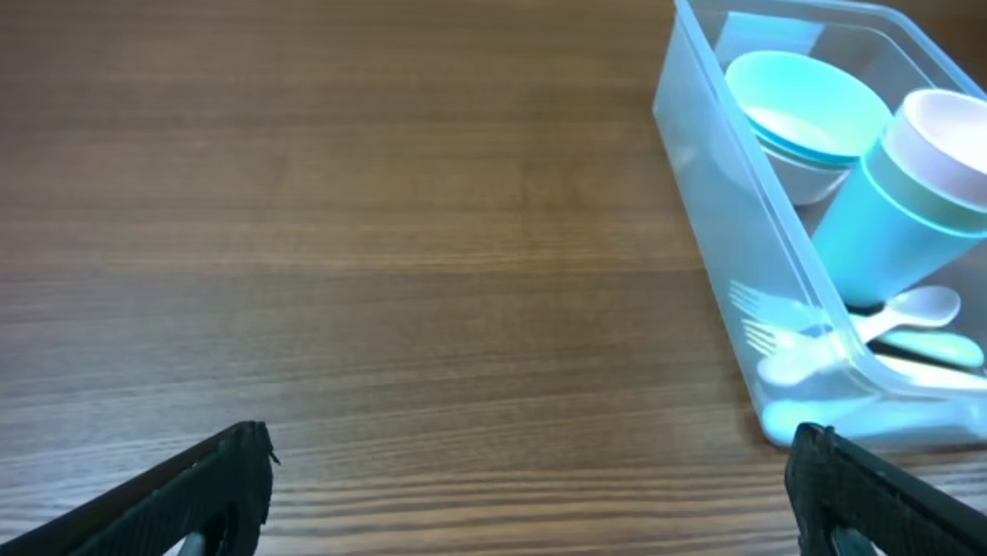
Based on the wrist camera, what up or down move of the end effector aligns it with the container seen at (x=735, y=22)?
5.5cm up
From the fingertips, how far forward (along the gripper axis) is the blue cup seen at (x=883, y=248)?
19.7cm
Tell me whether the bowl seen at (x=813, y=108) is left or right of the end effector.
right
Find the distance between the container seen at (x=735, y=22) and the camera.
39.9cm
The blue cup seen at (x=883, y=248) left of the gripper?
no
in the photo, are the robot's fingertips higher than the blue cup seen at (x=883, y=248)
no
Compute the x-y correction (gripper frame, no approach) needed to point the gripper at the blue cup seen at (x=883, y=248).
19.4cm to the right and 5.2cm down
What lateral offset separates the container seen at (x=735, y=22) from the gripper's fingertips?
15.2cm to the right
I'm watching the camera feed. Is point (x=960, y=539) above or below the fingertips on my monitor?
below
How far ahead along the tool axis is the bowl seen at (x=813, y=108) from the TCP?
34.8cm
